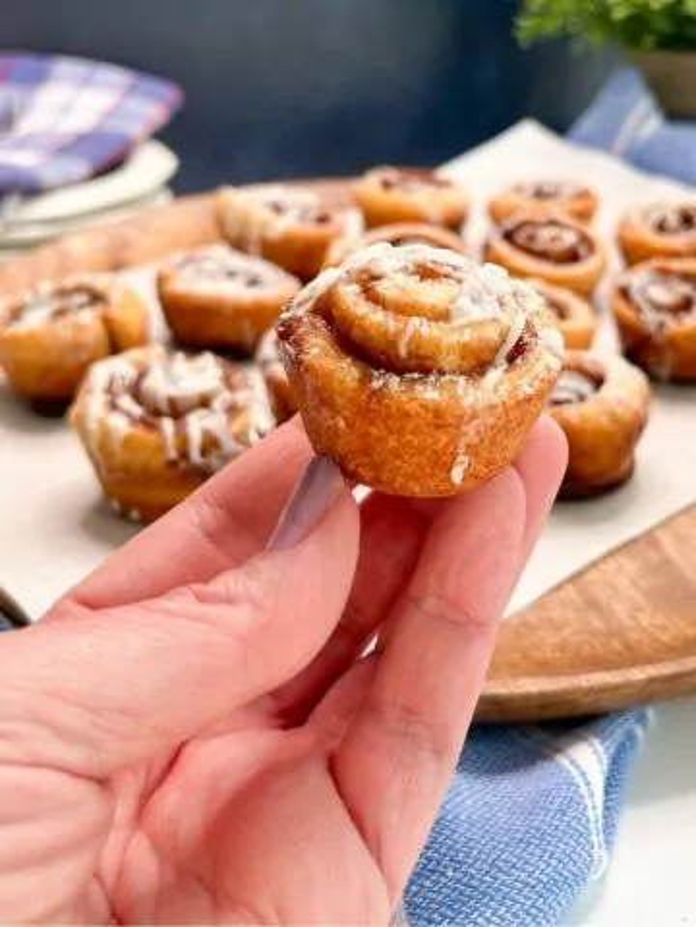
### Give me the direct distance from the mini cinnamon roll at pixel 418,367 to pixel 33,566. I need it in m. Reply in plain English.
Roughly 0.16 metres.

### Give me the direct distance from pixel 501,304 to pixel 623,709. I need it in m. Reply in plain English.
Roughly 0.10 metres.

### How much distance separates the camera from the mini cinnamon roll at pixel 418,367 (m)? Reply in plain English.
It's 0.34 metres away.

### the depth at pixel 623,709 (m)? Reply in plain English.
Roughly 0.40 metres.

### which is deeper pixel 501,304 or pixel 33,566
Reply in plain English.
Pixel 33,566.

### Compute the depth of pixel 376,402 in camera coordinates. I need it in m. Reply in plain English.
The camera is 0.33 metres from pixel 376,402.

